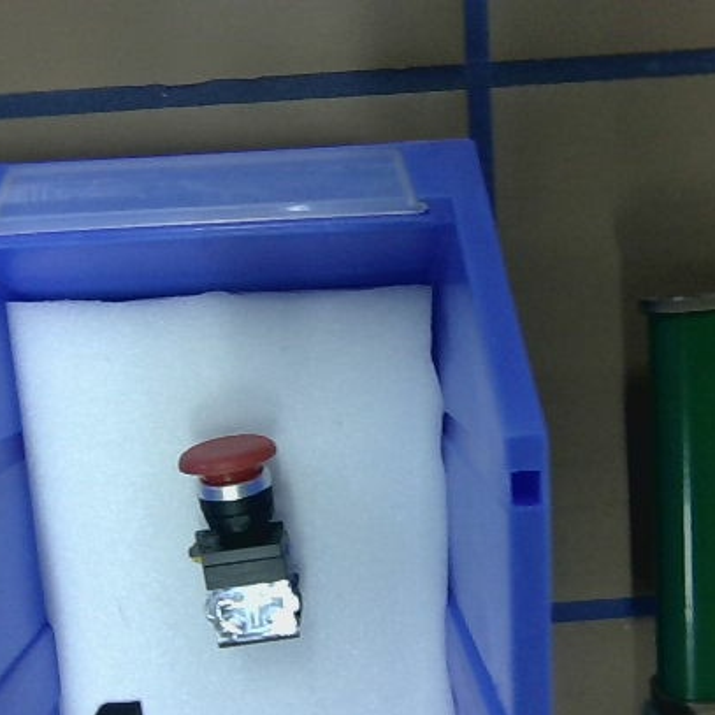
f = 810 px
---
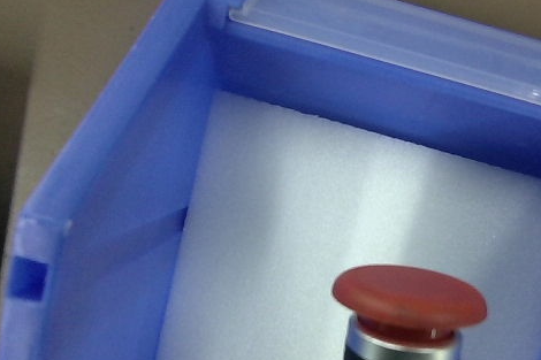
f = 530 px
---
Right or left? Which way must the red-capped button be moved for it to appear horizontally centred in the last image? Left.
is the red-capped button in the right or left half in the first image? Left.
